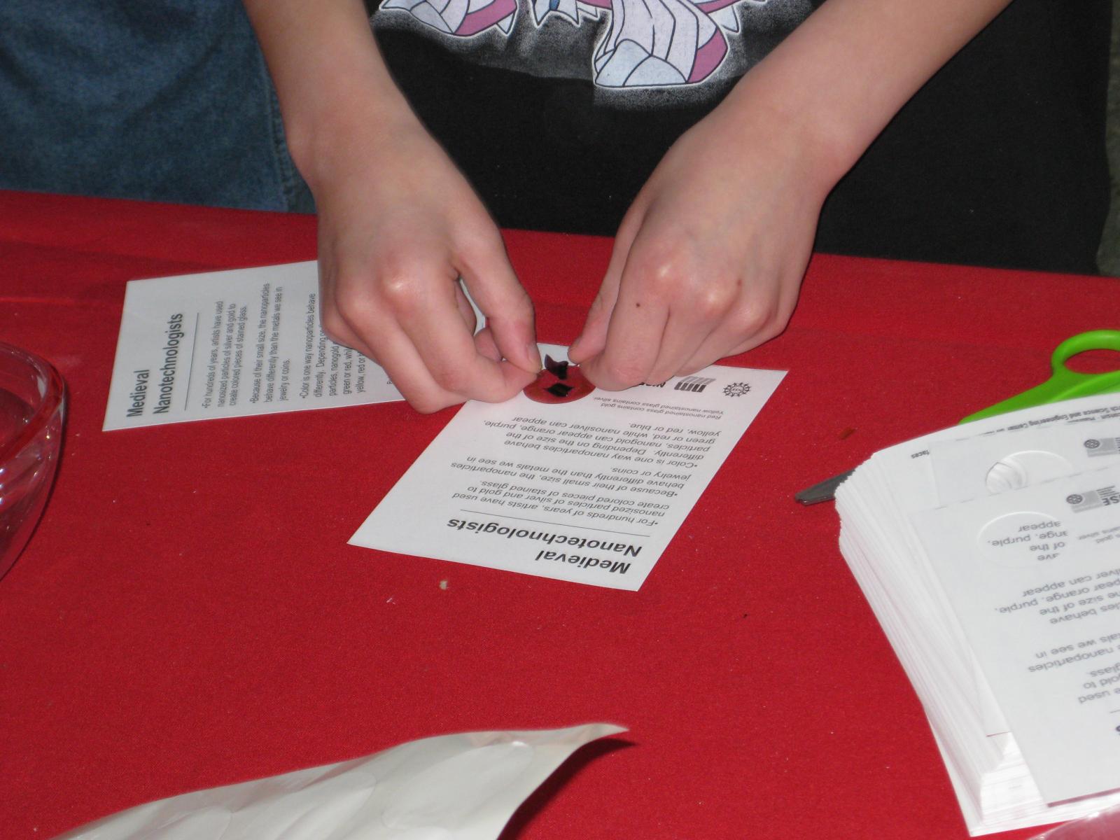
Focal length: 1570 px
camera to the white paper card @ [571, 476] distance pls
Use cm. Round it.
49

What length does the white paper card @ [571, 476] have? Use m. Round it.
0.14

